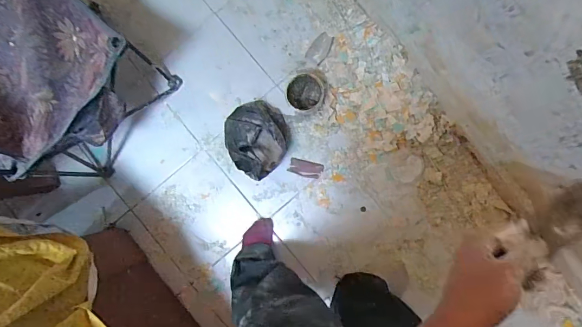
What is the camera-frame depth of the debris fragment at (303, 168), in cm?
116.5
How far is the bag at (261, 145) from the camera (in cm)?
112.0
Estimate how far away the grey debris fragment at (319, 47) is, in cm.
116.9
